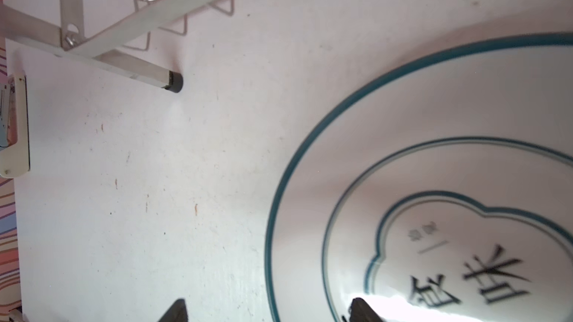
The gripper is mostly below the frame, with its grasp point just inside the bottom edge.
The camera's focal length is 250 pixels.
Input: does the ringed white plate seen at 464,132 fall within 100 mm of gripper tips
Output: no
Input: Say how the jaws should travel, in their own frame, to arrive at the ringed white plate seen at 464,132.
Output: right by 97 mm, then up by 48 mm, then forward by 52 mm
